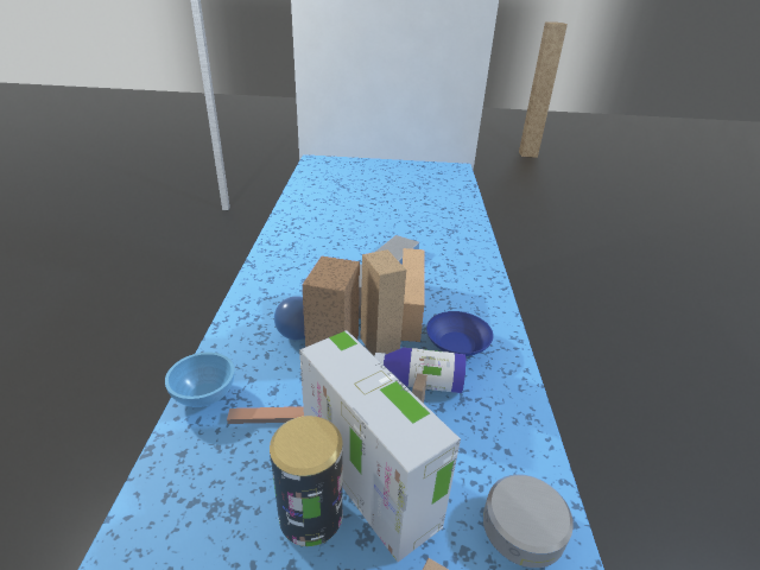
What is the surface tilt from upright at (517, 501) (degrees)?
~90°
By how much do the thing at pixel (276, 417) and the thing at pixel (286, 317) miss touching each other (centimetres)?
~12 centimeters
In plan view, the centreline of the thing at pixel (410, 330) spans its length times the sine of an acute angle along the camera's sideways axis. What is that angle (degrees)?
~3°
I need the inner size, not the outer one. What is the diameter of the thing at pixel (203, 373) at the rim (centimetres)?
~8 centimeters
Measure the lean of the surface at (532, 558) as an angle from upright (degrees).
~1°
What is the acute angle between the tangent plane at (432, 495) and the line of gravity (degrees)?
~0°
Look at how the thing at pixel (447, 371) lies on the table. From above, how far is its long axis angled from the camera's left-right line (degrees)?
~7°
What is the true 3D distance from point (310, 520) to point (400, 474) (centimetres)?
~11 centimeters
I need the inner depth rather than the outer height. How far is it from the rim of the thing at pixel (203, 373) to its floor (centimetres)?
~3 centimeters
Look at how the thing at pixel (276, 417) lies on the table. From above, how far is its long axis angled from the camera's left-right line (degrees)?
~4°
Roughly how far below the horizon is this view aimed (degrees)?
~33°
